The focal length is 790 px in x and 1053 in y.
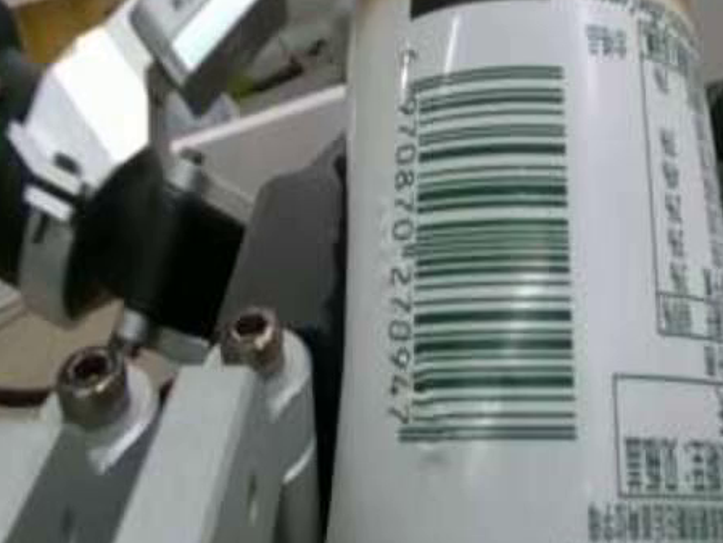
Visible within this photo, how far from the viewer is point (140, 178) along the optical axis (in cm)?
21.8

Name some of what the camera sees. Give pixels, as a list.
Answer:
- white barcode label [540,274]

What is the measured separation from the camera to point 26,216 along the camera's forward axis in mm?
212

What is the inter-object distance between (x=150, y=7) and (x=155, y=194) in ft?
0.172

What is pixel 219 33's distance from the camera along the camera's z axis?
245 mm

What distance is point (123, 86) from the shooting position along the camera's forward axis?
23.0cm

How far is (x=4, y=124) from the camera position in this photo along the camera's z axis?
22.0 centimetres

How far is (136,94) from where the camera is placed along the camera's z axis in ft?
0.757

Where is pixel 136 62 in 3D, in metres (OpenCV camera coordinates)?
(-0.067, -0.048, 0.240)

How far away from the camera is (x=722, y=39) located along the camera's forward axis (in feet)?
1.924

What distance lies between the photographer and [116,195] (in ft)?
0.705

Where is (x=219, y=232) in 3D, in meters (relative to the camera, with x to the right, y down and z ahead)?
(-0.039, -0.009, 0.224)
